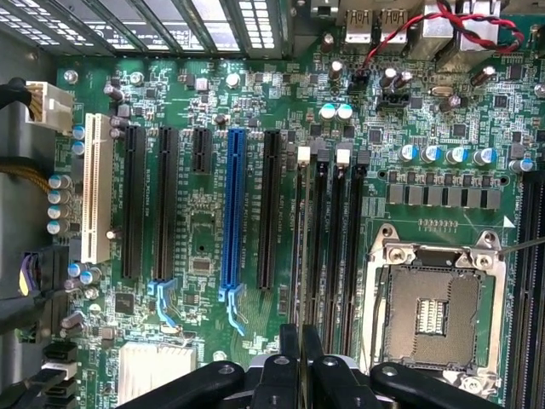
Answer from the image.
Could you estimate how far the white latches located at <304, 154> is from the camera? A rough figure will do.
177 mm

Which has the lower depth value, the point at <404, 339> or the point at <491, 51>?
the point at <491, 51>

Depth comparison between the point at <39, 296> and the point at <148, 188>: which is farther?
the point at <148, 188>

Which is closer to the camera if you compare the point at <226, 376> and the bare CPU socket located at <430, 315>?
the point at <226, 376>

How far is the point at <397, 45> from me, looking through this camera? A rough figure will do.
175 mm

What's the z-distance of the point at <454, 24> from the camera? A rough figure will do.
156 mm

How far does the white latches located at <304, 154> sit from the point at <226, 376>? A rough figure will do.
117 mm

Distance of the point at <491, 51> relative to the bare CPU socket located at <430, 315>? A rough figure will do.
140 mm

